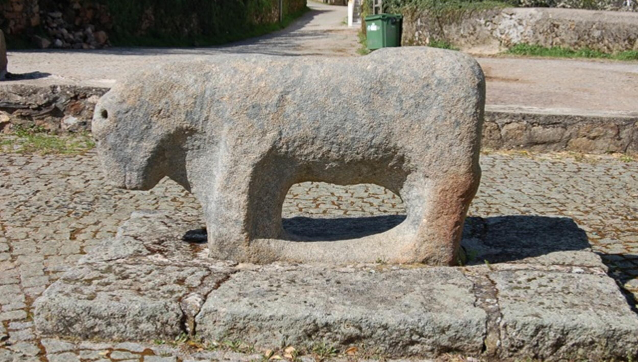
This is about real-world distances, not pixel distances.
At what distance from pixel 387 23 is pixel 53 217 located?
1138 cm

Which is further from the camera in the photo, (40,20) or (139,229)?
(40,20)

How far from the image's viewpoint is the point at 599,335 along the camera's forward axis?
3.76 meters

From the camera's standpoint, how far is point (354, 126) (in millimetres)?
4281

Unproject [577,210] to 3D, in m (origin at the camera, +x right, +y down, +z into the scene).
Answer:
(2.12, 0.24, 6.64)

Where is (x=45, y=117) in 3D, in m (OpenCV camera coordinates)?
(-3.13, -0.73, 9.25)

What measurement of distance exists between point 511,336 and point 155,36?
639 inches

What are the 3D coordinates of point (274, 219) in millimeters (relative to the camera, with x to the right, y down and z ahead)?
(-252, 214, 4543)

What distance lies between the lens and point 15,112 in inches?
363

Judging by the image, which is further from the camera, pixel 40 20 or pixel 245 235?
pixel 40 20

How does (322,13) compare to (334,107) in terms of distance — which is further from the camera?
(322,13)

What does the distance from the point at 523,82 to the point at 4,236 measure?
8412mm

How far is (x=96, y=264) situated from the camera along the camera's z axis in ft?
14.5

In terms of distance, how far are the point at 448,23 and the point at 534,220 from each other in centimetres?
1135

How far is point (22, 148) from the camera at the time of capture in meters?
8.44

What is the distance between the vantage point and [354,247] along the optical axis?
4555mm

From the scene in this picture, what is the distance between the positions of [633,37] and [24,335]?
44.0 ft

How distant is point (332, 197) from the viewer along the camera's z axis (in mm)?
6902

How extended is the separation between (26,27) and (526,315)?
14.1 m

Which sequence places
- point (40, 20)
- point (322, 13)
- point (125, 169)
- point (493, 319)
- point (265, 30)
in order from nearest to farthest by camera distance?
point (493, 319)
point (125, 169)
point (40, 20)
point (265, 30)
point (322, 13)

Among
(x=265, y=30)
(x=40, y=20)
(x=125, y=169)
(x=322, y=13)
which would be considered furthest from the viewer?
(x=322, y=13)

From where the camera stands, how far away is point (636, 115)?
8727 mm

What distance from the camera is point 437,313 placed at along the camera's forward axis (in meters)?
3.83
